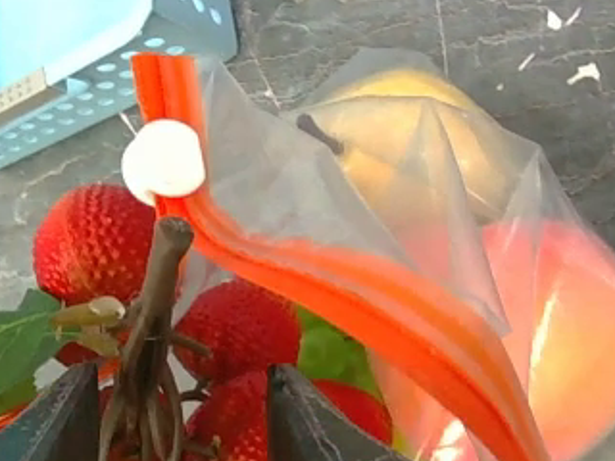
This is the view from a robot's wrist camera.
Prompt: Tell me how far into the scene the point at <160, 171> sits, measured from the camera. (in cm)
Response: The point at <160, 171> sits about 14.4 centimetres away.

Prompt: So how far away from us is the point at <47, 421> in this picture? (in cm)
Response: 10.4 centimetres, roughly.

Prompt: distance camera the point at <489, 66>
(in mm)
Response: It's 323 millimetres away.

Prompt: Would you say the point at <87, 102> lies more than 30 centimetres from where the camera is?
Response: Yes

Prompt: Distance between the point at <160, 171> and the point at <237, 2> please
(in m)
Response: Around 0.260 metres.

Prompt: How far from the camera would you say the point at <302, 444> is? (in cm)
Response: Its depth is about 10.2 centimetres.

